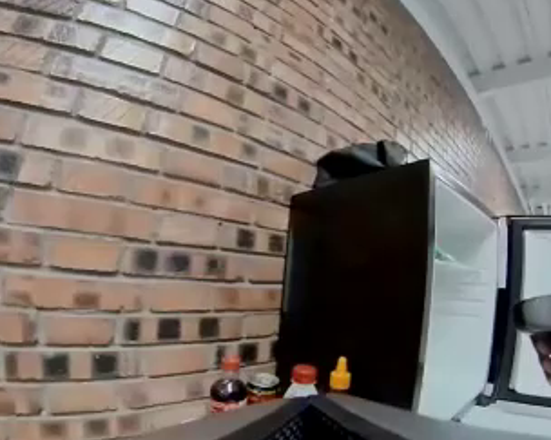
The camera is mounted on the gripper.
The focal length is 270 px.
[request] How much distance separates the camera from the spot at (506, 86)? Reply in plain English.
[reply] It's 1777 mm away.
[request] If I drew a straight line from the spot at (270, 370) to the spot at (84, 419), how long would it be? Reply in plain English.
[reply] 389 mm
[request] Range to the spot at (270, 370)? Reply in plain English.
[reply] The camera is 566 mm from the spot at (270, 370).
[request] If I'm looking through this camera, how far away is the spot at (138, 35)? Reply in plain English.
[reply] 460 mm, roughly.
[request] Note to self: check how much farther the spot at (270, 306) is from the camera than the spot at (183, 270). Reply in plain English.
[reply] I'd say 101 mm.
[request] whats closer to the camera the spot at (504, 120) or the spot at (84, 419)
Reply in plain English.
[reply] The spot at (84, 419) is closer.
[request] What's the spatial distance between the spot at (138, 35) and the spot at (183, 270)? Reply in plain English.
[reply] Straight line: 455 mm.
